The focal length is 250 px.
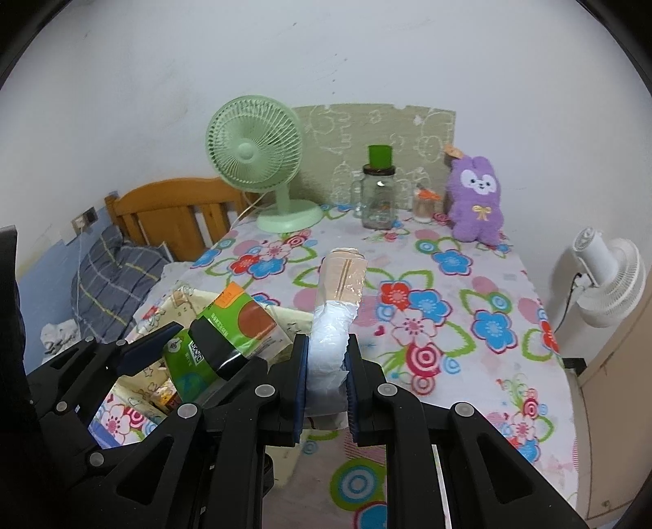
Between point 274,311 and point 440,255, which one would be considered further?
point 440,255

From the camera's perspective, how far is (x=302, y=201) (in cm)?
67.5

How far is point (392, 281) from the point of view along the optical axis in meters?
0.410

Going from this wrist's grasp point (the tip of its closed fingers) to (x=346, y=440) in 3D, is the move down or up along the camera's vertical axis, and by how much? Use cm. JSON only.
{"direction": "down", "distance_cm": 13.0}

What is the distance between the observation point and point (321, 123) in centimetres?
56.2

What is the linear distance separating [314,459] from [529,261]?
804 mm

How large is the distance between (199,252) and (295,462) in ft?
3.080

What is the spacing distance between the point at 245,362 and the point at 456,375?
0.838 feet

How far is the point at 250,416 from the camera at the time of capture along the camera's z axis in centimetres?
6.6

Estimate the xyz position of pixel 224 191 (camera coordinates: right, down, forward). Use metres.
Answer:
(-0.317, -0.278, 0.722)

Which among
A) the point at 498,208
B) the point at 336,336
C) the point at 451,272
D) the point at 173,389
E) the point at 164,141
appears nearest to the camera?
the point at 336,336

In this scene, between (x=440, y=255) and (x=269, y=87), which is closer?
(x=440, y=255)

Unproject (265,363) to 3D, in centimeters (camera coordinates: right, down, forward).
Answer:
(-3.3, 4.8, 13.4)

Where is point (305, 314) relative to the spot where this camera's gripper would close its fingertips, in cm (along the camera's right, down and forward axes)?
(-1.8, -0.3, 10.4)

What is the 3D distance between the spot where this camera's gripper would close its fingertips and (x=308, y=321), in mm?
103

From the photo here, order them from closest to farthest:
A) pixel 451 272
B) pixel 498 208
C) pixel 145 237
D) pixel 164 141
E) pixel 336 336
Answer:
pixel 336 336 → pixel 451 272 → pixel 498 208 → pixel 164 141 → pixel 145 237

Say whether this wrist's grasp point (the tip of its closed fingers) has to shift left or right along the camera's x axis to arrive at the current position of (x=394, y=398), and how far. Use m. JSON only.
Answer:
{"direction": "right", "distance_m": 0.022}

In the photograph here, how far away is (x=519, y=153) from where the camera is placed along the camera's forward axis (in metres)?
0.438

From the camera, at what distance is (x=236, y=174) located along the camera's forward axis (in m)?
0.467

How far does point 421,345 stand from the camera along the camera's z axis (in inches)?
11.95

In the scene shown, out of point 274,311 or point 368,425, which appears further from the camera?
point 274,311

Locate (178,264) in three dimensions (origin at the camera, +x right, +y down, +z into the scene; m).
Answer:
(-0.459, -0.044, 0.697)

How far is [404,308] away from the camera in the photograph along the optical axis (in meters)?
0.360

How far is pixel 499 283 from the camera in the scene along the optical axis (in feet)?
1.241

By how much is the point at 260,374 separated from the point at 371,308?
0.261m

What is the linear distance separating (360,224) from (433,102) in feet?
1.207

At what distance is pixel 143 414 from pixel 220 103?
30.77 inches
